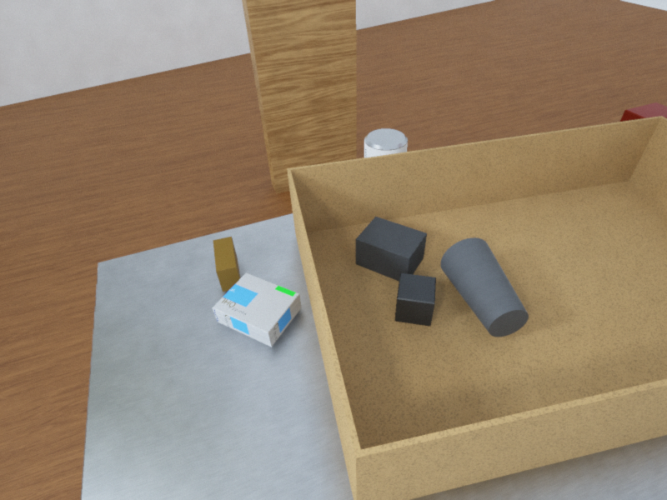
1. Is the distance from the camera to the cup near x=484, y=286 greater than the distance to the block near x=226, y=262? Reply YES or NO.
NO
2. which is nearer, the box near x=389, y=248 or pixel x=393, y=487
pixel x=393, y=487
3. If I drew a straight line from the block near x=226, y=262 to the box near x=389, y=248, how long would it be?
about 22.0 centimetres
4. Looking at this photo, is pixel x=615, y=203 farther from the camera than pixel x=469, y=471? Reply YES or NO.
YES
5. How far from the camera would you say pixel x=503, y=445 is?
about 33.1 centimetres
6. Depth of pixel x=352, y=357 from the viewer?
about 48.3 centimetres
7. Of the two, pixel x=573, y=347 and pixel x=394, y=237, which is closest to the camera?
pixel x=573, y=347
